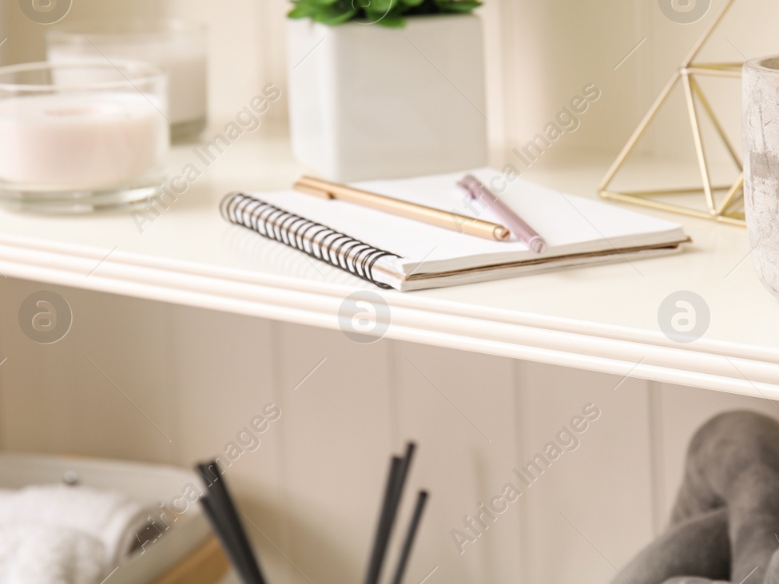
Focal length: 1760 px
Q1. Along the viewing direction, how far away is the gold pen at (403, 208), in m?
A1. 0.794 meters

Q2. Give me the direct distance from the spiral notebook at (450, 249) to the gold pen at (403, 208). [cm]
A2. 6.1 centimeters

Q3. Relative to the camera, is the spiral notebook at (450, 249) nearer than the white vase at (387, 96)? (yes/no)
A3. yes

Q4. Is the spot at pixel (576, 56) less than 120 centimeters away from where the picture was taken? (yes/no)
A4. yes

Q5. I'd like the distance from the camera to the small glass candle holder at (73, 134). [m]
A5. 0.848 meters

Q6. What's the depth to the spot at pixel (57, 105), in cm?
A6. 86.6 centimeters

